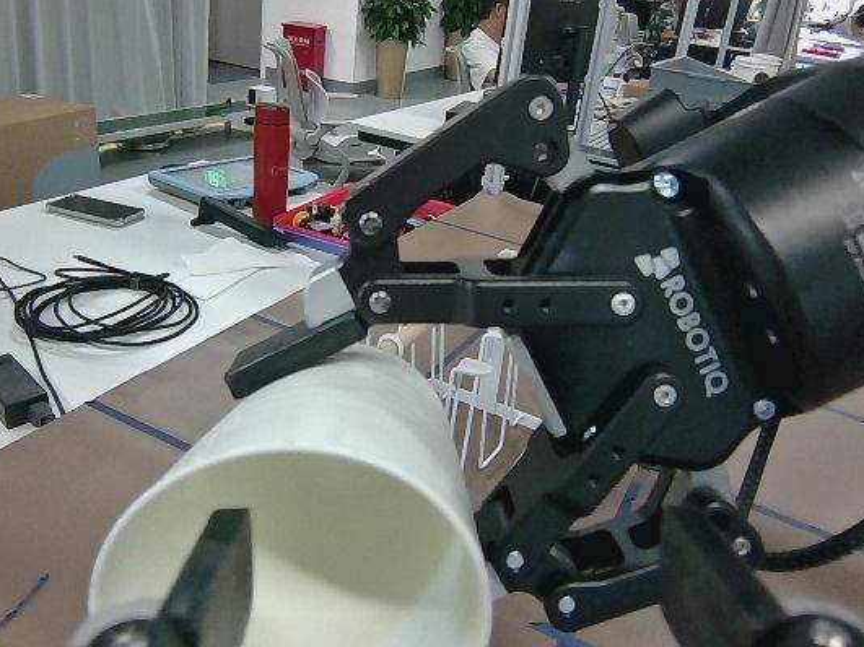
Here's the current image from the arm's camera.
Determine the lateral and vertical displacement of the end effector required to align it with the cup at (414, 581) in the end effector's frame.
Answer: Left by 1 cm / down by 3 cm.
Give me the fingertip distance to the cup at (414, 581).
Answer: Roughly 5 cm.
